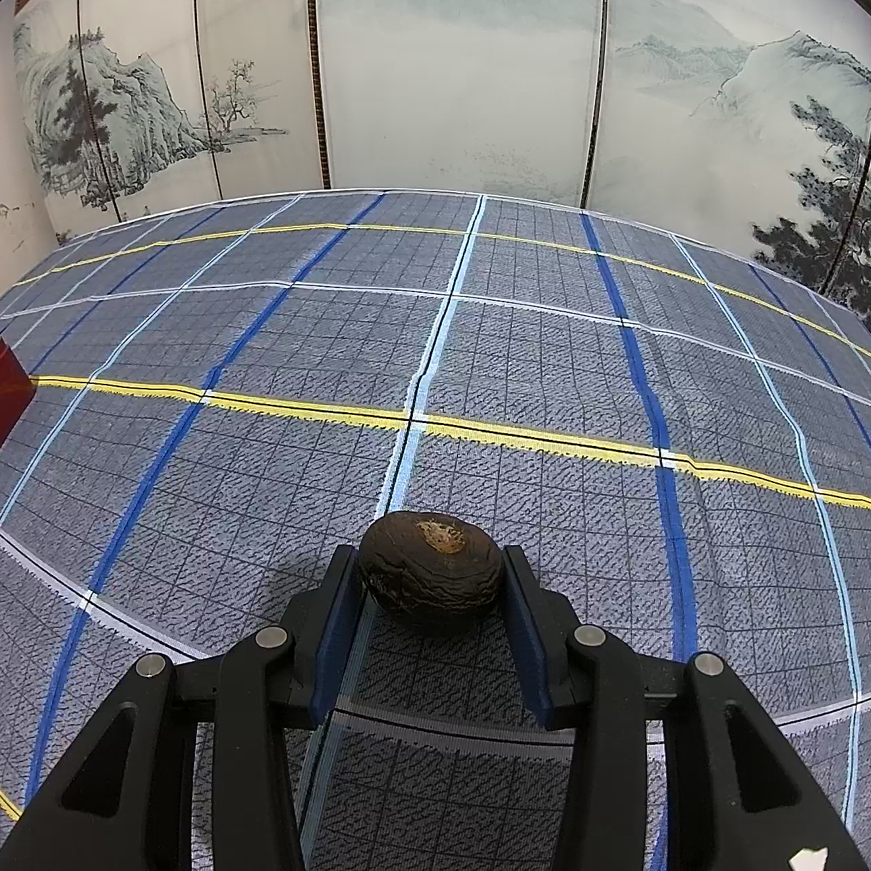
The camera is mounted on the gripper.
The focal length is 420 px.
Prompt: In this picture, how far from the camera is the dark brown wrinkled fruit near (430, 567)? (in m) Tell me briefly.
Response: The dark brown wrinkled fruit near (430, 567) appears at a camera distance of 0.098 m.

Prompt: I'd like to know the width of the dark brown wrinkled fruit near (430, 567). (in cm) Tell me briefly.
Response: In reality, the dark brown wrinkled fruit near (430, 567) is 3.8 cm wide.

